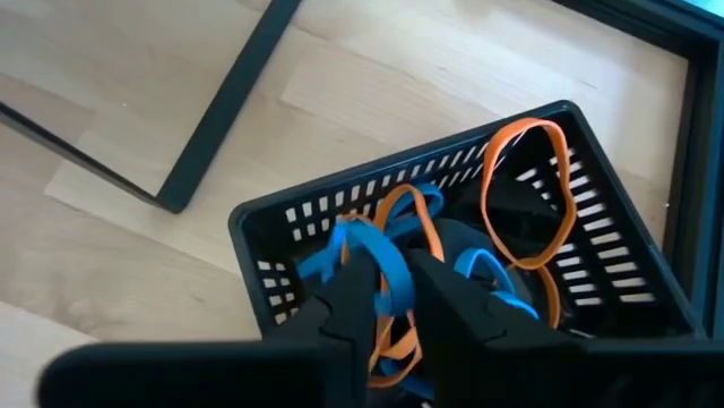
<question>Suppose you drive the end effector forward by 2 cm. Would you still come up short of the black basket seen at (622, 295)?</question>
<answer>yes</answer>
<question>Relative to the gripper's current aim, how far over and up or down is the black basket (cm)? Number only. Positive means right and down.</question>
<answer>+10.7, +4.1</answer>
